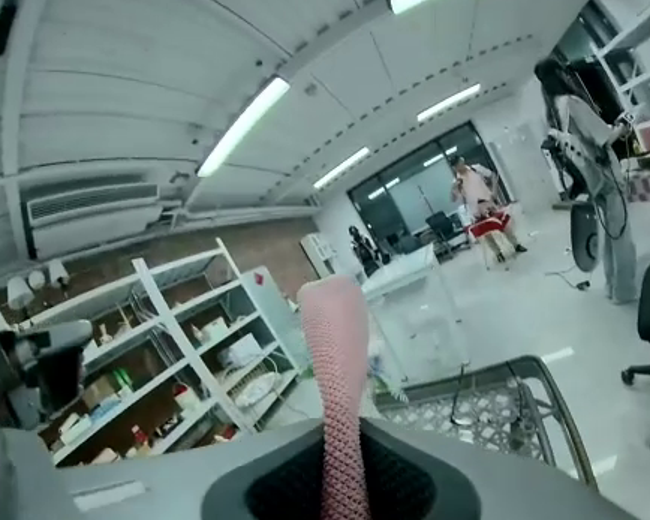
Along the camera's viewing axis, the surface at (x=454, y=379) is 454mm out.
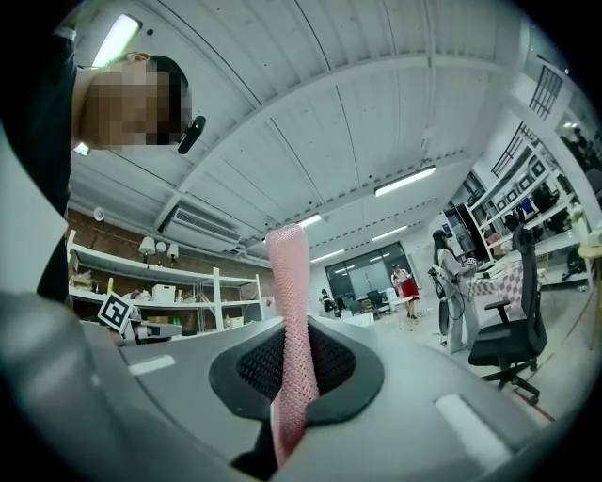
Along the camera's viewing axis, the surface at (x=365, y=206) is 3052mm out.
